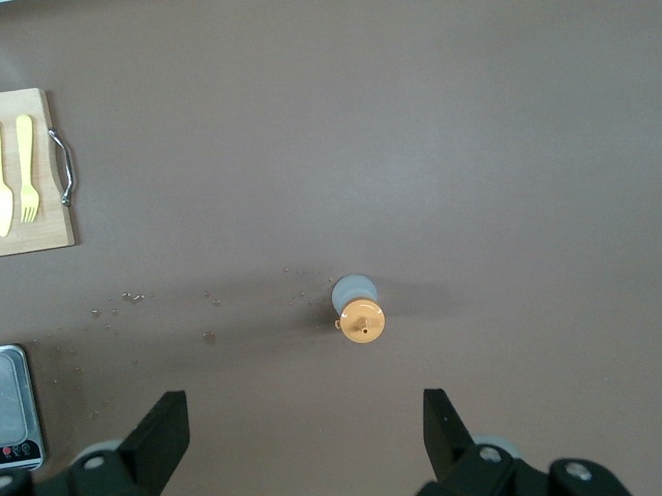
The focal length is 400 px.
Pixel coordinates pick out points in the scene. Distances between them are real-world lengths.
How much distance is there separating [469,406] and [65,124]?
77.9 centimetres

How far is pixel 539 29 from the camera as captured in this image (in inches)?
23.86

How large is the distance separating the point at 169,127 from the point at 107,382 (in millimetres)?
421

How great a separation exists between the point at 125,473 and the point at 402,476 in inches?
26.09

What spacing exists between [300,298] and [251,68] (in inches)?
14.26

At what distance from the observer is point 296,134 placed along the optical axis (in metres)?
0.617

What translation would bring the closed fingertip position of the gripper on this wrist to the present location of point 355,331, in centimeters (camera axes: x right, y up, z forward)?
(3.6, -3.6, 30.6)

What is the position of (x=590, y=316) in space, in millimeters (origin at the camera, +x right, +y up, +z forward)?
(413, -108, 638)

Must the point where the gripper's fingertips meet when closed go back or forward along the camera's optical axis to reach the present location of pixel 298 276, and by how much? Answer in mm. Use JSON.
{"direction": "forward", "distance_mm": 468}

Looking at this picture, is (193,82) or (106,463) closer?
(106,463)

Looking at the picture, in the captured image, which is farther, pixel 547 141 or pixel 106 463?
pixel 547 141

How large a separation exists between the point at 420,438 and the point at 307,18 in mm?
689

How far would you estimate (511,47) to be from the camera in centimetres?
60.8

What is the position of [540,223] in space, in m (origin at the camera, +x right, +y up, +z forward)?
(0.326, 0.041, 0.628)

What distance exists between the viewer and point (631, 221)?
2.057 feet

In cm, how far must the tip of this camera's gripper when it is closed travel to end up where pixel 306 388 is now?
50.9

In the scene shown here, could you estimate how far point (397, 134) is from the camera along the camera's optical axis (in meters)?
0.617

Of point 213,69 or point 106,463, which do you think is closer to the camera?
point 106,463

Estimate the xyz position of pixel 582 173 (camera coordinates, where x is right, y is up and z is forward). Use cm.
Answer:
(39.1, 12.0, 62.2)

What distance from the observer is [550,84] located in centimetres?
61.2

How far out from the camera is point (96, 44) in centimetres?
60.6

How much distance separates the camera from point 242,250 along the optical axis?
2.063 ft

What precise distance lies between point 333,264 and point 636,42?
57.4 cm

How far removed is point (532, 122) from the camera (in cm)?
61.6

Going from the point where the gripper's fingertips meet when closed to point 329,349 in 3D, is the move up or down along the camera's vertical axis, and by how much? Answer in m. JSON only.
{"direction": "down", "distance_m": 0.101}
